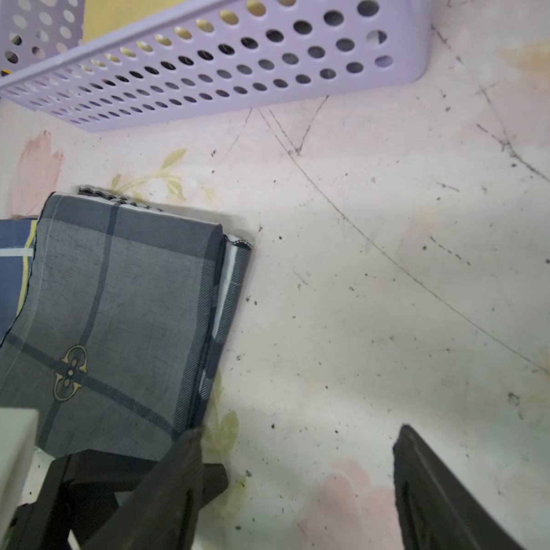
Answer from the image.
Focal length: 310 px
Operator: How far apart are the fingertips and the basket near (x=208, y=58)?
A: 36.6 centimetres
B: 18.3 centimetres
Robot: B
Operator: Could you tell me how far to the left or right the fabric near (x=6, y=258) is from the fingers?
A: right 31.8 centimetres
B: left 31.8 centimetres
Robot: B
Operator: Along the gripper's pointing direction, would the fabric near (x=6, y=258) lie beyond a 40 centimetres advance?
A: No
B: Yes
Robot: A
